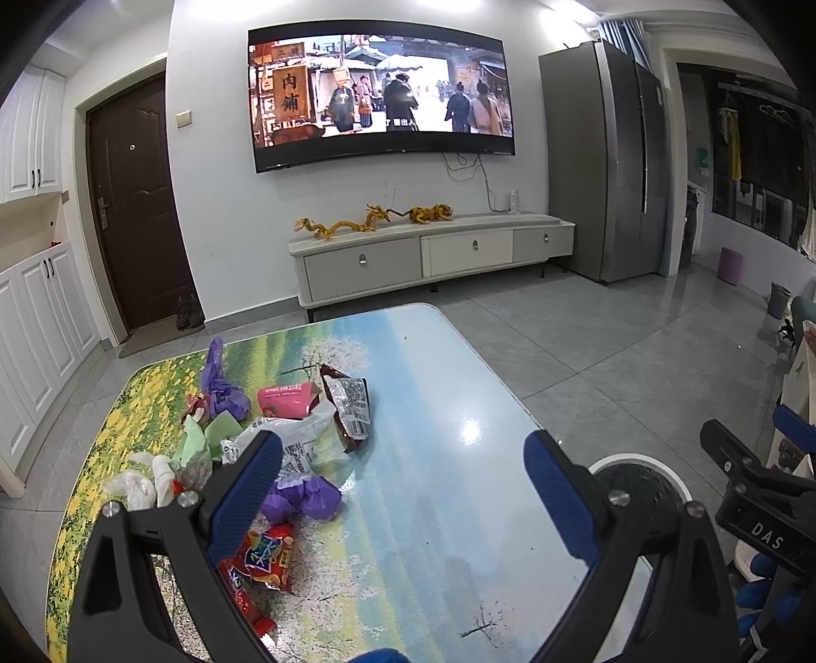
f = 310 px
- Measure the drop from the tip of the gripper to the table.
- 12.9 centimetres
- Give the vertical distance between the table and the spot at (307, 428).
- 4.6 centimetres
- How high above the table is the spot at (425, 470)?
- 0.0 centimetres
